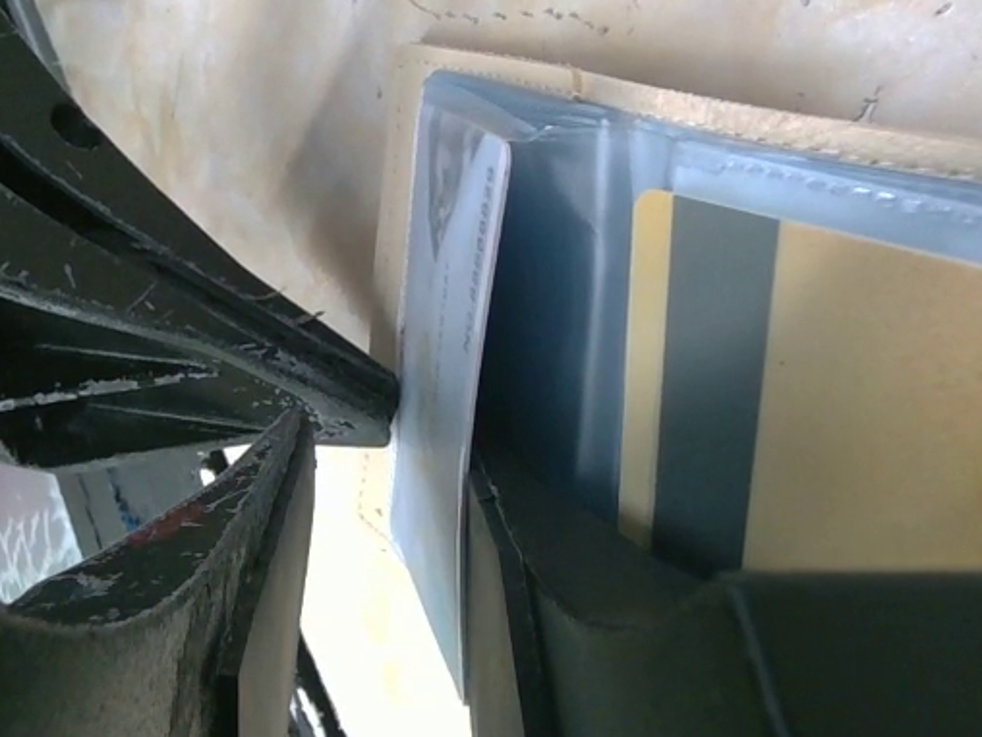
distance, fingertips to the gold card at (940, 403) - 86mm.
